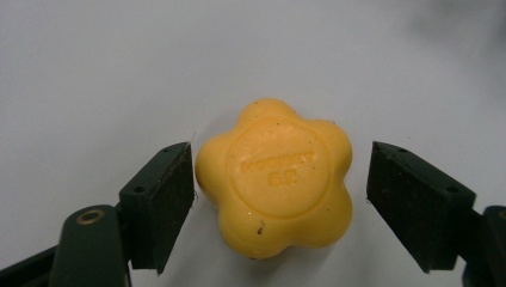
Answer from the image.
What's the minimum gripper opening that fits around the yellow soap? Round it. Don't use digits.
six centimetres

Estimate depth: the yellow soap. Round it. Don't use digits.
ten centimetres

